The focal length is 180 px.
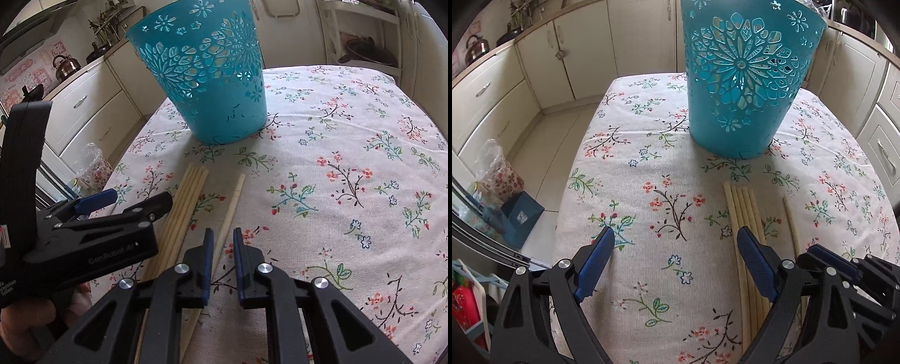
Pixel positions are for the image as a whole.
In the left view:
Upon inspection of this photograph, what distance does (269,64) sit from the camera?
87.6 cm

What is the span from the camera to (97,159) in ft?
2.661

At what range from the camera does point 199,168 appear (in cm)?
18.6

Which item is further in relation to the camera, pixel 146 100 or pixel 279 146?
pixel 146 100

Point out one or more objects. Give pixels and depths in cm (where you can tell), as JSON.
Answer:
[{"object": "kettle", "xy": [66, 66]}, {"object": "floral tablecloth", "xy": [341, 158], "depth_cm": 14.2}, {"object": "teal cut-out basket", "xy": [211, 91], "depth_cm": 14.9}, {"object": "single chopstick", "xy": [234, 196], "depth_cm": 15.5}]

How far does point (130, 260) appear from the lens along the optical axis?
81 mm

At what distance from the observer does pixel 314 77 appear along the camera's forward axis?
0.257 meters

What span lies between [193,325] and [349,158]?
18.8cm

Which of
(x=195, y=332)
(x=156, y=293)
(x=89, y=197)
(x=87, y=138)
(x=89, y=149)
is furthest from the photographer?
(x=87, y=138)

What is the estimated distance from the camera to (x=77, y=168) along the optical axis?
31.49 inches

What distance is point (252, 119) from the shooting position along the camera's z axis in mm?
187

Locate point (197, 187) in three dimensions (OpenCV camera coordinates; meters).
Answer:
(-0.025, 0.006, 0.171)

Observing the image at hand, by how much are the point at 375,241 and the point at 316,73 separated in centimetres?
31.2

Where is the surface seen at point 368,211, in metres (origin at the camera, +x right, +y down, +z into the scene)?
(0.109, 0.021, 0.103)

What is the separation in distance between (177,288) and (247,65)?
0.177m

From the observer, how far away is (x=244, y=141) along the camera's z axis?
19.7 centimetres

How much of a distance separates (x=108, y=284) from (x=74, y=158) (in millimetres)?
1194
